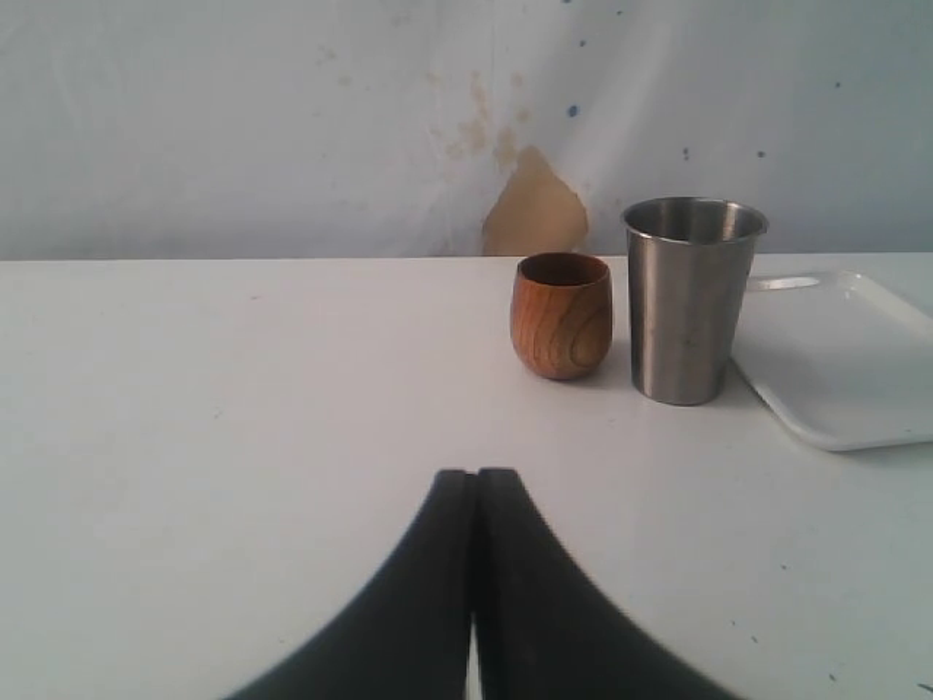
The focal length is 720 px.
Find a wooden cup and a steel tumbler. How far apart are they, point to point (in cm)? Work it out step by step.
Wooden cup: at (561, 314), depth: about 47.3 cm
Steel tumbler: at (693, 299), depth: about 43.2 cm
Difference across the image: about 7.3 cm
Depth difference = 47.3 - 43.2 = 4.1 cm
Total distance = sqrt(difference across the image^2 + depth difference^2) = sqrt(7.3^2 + 4.1^2) = 8.4 cm
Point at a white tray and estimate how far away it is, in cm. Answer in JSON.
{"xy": [846, 365], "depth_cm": 50.8}
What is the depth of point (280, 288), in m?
0.675
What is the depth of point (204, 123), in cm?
70.6
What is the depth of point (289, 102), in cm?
69.4
